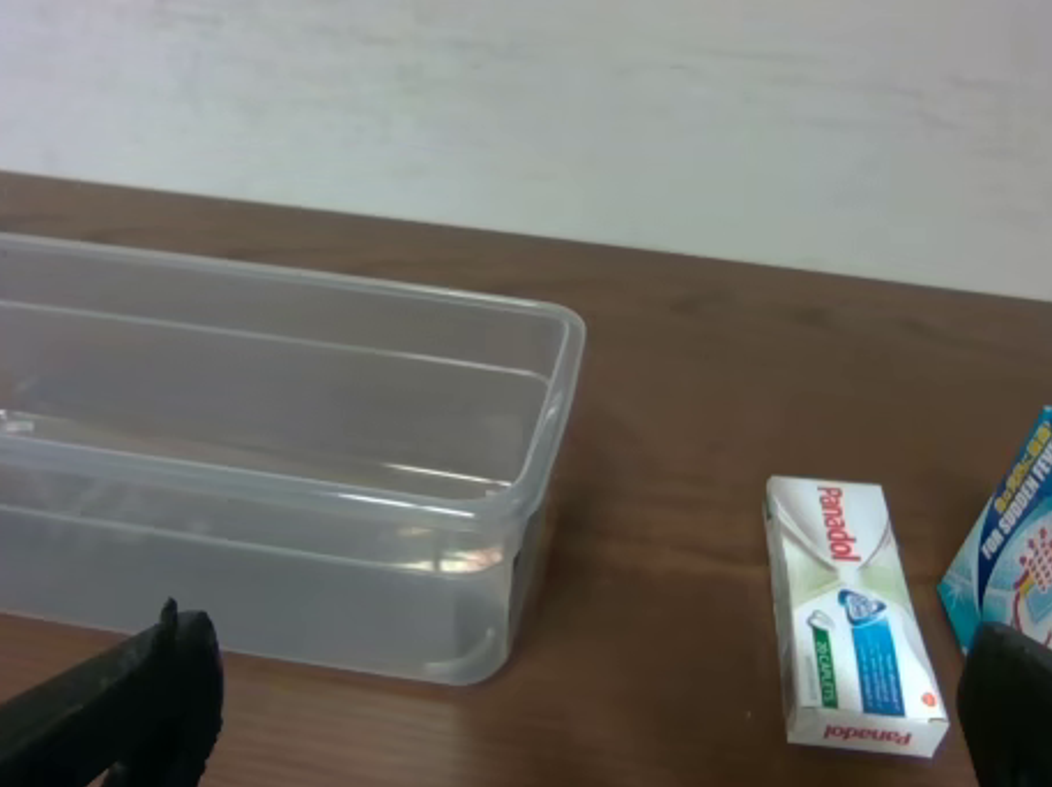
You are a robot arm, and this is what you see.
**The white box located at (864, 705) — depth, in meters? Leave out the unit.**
0.253

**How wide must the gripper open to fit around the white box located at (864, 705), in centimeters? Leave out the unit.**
5.1

